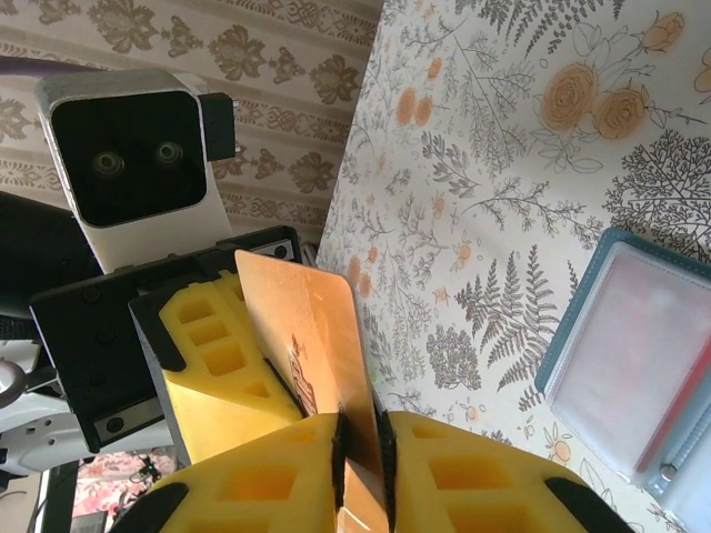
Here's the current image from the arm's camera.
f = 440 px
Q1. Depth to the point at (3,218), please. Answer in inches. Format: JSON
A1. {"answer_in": 7.3}

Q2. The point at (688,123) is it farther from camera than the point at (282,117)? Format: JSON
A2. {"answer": false}

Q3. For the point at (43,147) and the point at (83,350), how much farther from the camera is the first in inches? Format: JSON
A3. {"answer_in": 16.1}

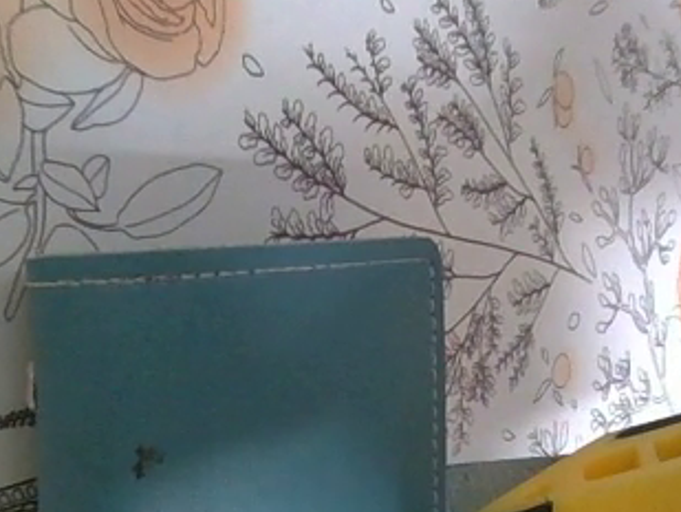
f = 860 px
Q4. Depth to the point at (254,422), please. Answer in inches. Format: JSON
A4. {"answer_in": 4.4}

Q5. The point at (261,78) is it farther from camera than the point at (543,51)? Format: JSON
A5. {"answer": false}

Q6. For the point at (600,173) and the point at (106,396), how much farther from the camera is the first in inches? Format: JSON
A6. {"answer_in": 5.2}

